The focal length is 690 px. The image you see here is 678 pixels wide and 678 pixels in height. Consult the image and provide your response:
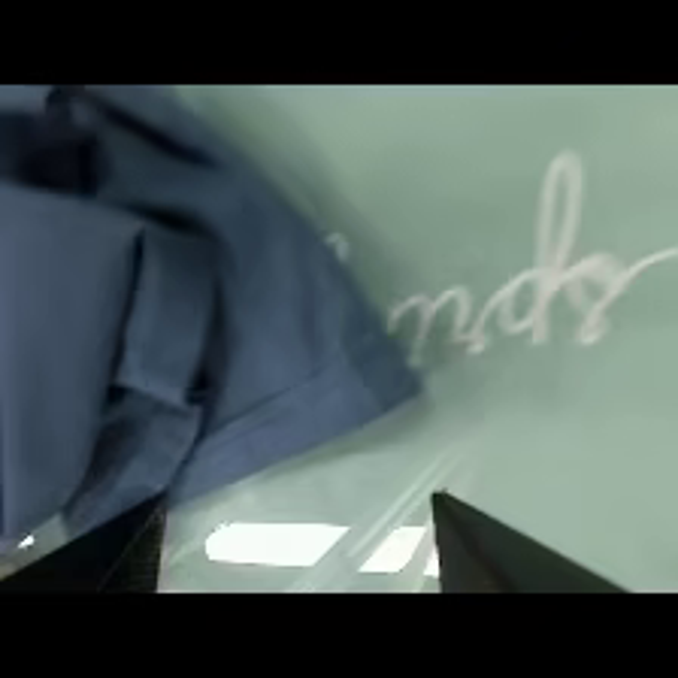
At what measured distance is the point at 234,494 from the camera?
271mm

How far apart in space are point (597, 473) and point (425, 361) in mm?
56

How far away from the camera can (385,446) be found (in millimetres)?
225

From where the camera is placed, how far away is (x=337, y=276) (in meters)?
0.205

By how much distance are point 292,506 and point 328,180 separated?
0.120 meters

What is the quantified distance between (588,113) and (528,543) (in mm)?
100

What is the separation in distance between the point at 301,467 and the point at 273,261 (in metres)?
0.078

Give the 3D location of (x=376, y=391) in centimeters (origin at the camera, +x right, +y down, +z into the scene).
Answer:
(2.5, 0.5, 20.9)

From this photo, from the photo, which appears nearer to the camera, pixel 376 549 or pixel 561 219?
pixel 561 219

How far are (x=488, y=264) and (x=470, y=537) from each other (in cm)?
7.2

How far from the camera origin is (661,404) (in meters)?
0.176

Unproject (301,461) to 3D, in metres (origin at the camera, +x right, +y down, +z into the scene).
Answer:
(0.002, 0.030, 0.247)

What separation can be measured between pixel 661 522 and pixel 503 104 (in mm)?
117

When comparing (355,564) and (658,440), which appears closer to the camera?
(658,440)

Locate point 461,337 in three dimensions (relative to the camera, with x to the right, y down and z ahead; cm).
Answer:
(4.8, -1.1, 19.8)

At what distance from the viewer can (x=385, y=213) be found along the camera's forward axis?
7.74 inches

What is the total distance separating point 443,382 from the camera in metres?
0.206

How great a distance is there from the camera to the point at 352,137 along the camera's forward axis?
195 millimetres

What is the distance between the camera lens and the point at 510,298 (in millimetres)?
187

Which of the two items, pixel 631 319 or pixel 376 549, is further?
pixel 376 549

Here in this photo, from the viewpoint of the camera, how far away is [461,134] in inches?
7.06
